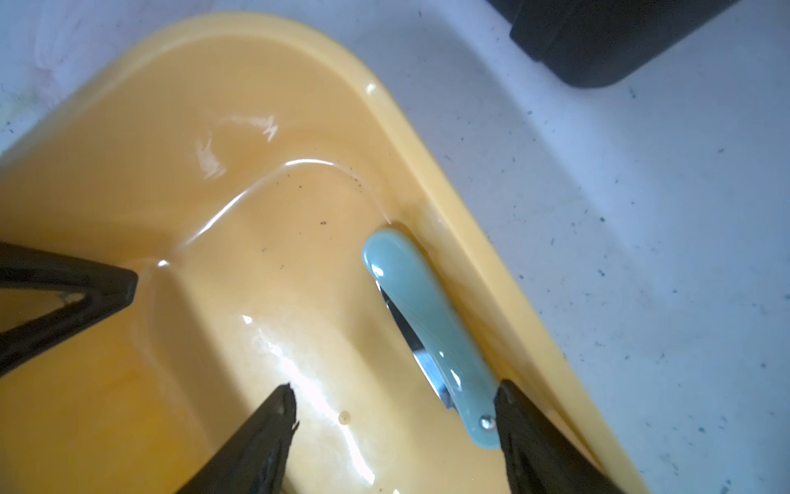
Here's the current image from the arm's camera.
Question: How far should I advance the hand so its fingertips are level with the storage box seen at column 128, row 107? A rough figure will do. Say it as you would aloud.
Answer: Two centimetres

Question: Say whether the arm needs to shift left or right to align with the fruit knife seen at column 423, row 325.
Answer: Right

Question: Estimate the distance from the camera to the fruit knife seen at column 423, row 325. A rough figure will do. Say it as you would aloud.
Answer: Eleven centimetres

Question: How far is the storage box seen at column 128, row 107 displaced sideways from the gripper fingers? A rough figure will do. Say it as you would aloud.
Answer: Seven centimetres left

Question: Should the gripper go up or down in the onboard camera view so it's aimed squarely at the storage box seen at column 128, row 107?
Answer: Up

